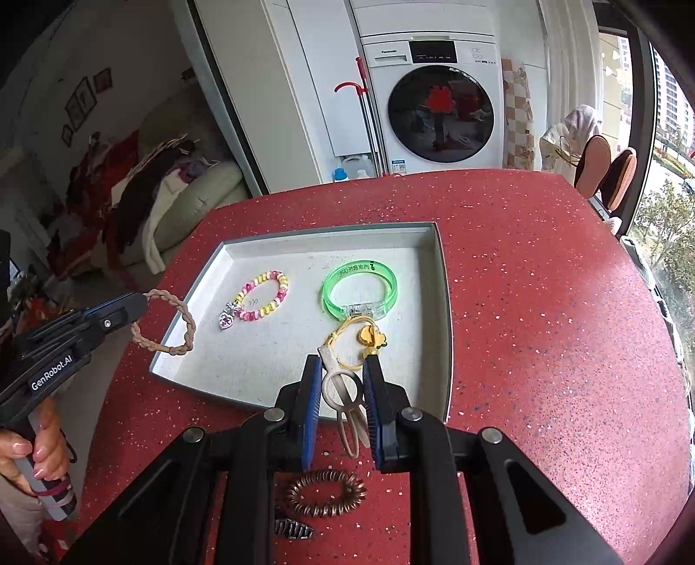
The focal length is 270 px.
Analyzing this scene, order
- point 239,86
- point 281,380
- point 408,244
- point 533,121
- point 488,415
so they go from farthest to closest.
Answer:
point 533,121 > point 239,86 > point 408,244 > point 281,380 > point 488,415

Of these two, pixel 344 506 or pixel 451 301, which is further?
pixel 451 301

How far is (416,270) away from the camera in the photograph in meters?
0.280

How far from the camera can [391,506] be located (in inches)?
5.70

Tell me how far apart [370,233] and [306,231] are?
0.079 m

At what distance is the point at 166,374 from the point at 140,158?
6.073 feet

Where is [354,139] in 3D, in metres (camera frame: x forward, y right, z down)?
(1.168, 0.073, -0.785)

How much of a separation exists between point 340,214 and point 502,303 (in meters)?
0.261

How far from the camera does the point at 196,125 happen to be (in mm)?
1096

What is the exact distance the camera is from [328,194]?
447mm

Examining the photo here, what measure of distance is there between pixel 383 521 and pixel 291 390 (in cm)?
14.2

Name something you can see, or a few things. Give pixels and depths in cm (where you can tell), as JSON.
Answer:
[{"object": "brown coil hair tie", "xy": [326, 493]}, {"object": "pale hair clip", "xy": [345, 402]}, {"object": "red speckled table", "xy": [542, 304], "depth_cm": 21.4}]

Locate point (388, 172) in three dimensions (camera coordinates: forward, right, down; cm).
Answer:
(119.2, 23.7, -60.5)

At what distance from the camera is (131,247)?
0.939 metres

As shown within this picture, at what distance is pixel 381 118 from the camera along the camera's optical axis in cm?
100.9

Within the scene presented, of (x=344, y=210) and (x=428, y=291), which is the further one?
(x=344, y=210)

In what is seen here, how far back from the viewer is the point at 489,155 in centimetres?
102.9

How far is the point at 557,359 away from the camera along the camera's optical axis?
17.5 cm
